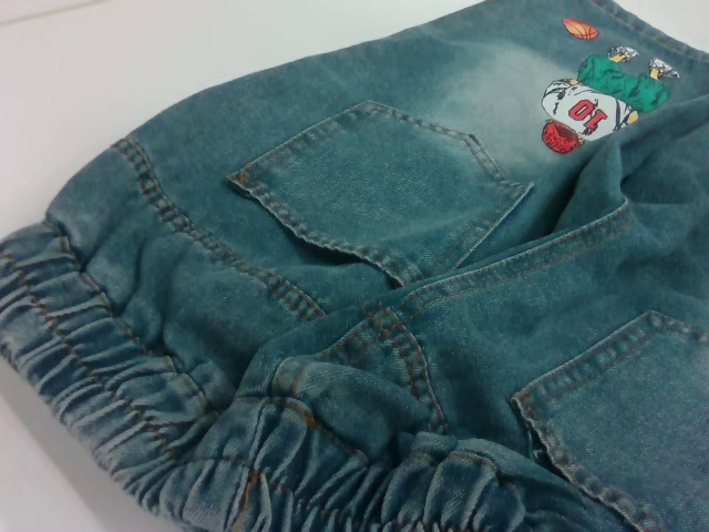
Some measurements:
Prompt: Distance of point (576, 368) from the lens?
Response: Approximately 29 centimetres.

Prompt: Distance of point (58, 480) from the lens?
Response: Approximately 23 centimetres.

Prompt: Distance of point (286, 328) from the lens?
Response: Approximately 26 centimetres.

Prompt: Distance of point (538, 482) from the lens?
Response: Approximately 23 centimetres.

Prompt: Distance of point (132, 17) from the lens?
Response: Approximately 39 centimetres.

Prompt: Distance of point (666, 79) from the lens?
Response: Approximately 47 centimetres.

